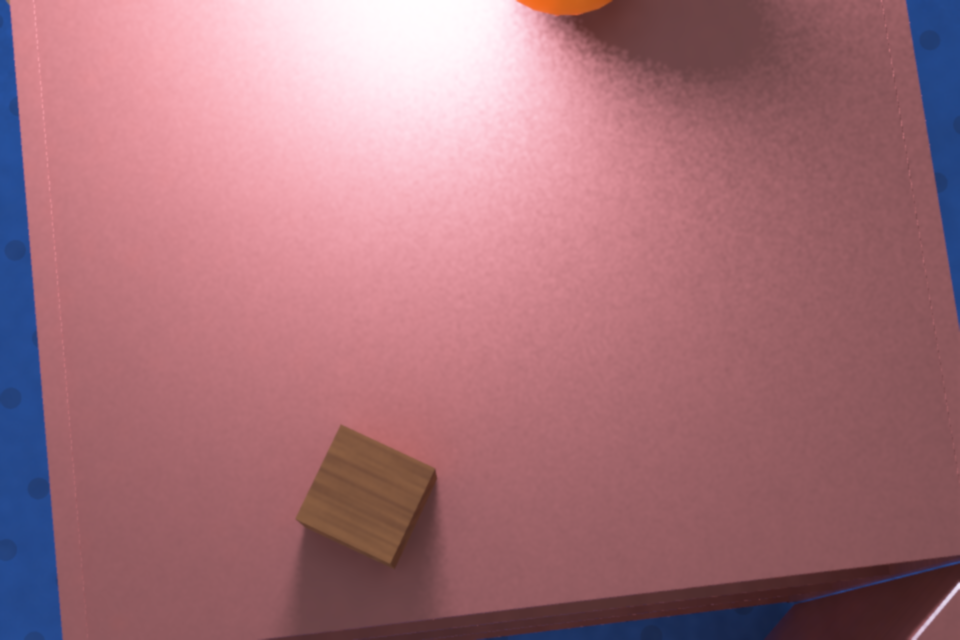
Between the surface at (763, 56) and the surface at (551, 630), the lens is nearest to the surface at (763, 56).
Looking through the camera, the cube seen at (367, 496) is about sixty-four centimetres away.
Subtracting the depth of the surface at (543, 345) from that of the surface at (825, 590) gives twenty-five centimetres.
Comparing the surface at (720, 242) with the surface at (643, 624), the object at greater depth is the surface at (643, 624).
As the crow flies, the cube seen at (367, 496) to the surface at (720, 242) is fifteen centimetres.
The vector from the surface at (710, 295) to the surface at (543, 345) has a length of six centimetres.
The distance from the camera to the surface at (710, 295) is sixty-eight centimetres.
Taking depth into account, the surface at (551, 630) and the surface at (825, 590) are nineteen centimetres apart.
